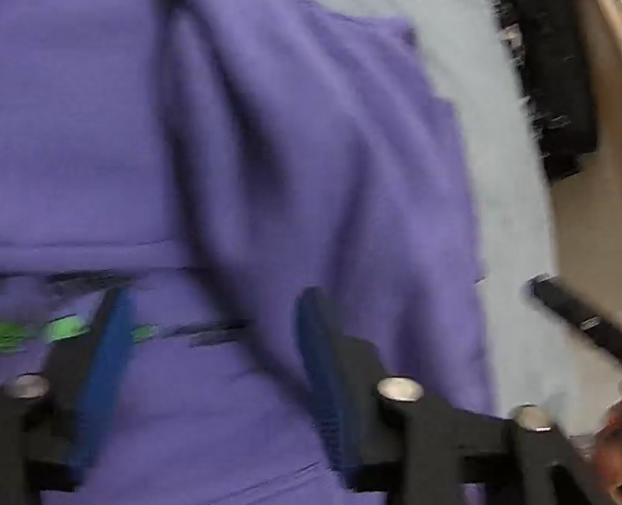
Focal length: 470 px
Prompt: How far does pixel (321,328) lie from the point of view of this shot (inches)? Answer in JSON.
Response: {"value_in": 4.0}

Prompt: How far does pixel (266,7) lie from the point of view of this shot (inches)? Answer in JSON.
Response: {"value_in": 7.9}

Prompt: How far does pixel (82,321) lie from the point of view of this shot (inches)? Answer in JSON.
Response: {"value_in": 6.2}

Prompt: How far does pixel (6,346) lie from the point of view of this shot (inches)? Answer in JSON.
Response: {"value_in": 5.3}

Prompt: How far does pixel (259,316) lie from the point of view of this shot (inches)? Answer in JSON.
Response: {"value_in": 8.2}

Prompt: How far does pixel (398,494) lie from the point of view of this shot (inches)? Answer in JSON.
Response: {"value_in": 2.4}

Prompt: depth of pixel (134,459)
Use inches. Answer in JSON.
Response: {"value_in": 6.3}

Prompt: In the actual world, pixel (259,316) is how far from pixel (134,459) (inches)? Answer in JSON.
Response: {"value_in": 3.3}

